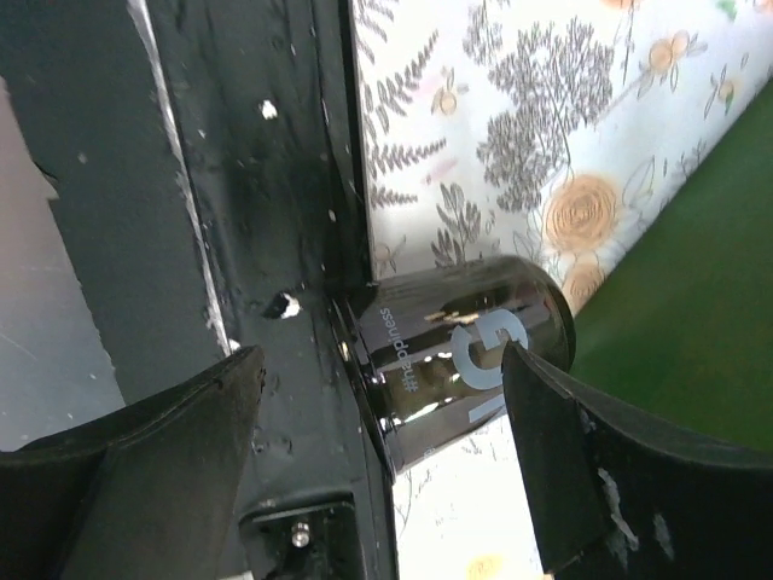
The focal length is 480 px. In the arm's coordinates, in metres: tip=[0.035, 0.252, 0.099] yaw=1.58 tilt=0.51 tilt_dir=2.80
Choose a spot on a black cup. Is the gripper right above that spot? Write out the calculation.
Black cup: pixel (423, 337)
Going straight down, the gripper lands at: (375, 334)
Offset right in the image ≈ 0.018 m
Offset up in the image ≈ -0.003 m
Image right, in the arm's axes = (cos(yaw), sin(yaw)) = (cos(1.58), sin(1.58)) = (-0.009, 1.000)
Image up, in the arm's axes = (-sin(yaw), cos(yaw)) = (-1.000, -0.009)
Move = offset right · image right + offset up · image up = 0.018 · (-0.009, 1.000) + (-0.003) · (-1.000, -0.009) = (0.003, 0.018) m
Target = tip + move = (0.035, 0.252) + (0.003, 0.018) = (0.038, 0.270) m
Distance to move = √(0.003² + 0.018²) = 0.018 m
Lined up (within 0.02 m)? 0.018 < 0.02, so yes
